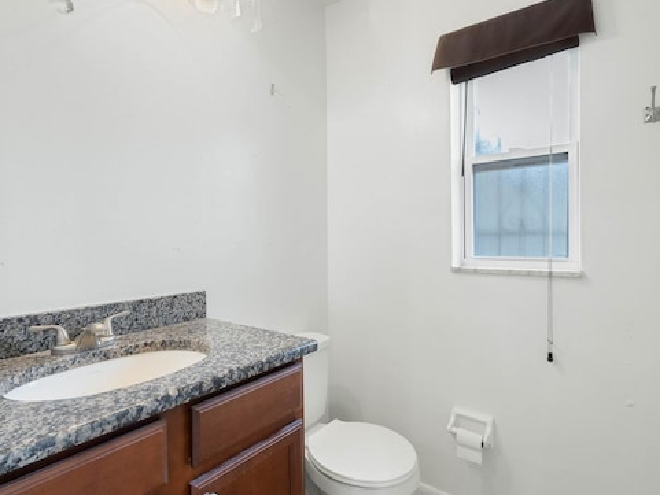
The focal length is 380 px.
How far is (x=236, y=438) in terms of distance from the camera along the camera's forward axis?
933 mm

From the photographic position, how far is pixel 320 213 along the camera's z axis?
82.0 inches

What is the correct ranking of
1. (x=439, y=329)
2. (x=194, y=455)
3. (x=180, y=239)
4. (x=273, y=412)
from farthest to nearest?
(x=439, y=329)
(x=180, y=239)
(x=273, y=412)
(x=194, y=455)

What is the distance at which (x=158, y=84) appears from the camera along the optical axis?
4.58ft

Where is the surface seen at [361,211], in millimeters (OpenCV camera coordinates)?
(171, -189, 1990)

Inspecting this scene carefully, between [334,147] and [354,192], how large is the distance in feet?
0.96

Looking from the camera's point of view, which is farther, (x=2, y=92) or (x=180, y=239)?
(x=180, y=239)

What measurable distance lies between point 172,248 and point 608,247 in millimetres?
1600

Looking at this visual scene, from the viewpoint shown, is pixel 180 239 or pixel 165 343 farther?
pixel 180 239

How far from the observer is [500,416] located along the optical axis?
1580mm

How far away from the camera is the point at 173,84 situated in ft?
4.71

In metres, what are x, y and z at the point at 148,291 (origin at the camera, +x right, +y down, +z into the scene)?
(-0.64, 0.16, 1.38)

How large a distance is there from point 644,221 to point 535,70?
29.1 inches

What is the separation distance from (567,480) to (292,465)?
3.66 ft

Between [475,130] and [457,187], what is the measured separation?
0.28 m

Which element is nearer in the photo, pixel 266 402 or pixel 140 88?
pixel 266 402

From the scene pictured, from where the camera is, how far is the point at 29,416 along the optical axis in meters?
0.71

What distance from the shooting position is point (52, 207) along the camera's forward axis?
1164mm

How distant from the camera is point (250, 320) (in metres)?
1.72

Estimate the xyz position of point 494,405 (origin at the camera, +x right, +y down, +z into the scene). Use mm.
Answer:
(709, 676, 1593)

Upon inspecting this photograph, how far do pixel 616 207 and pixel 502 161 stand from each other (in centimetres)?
49

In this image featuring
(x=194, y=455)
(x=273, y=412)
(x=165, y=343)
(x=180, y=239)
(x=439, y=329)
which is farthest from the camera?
(x=439, y=329)

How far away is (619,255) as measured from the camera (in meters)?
1.30
